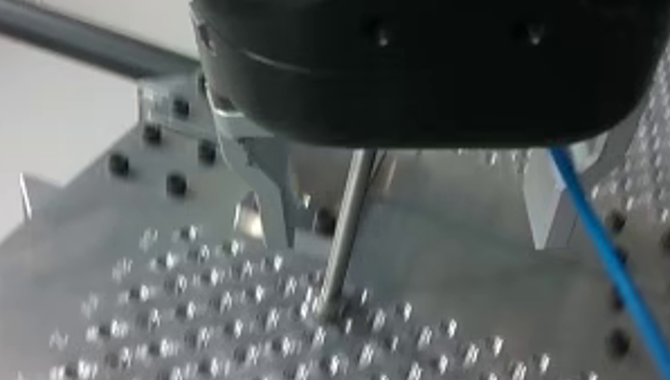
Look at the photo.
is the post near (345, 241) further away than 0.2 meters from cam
yep
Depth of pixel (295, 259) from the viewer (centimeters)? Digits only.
30.7
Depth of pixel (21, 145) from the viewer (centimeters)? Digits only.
142.4
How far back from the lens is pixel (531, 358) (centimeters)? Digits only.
28.6
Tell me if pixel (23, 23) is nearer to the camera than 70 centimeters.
yep
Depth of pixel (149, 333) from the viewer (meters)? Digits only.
0.264
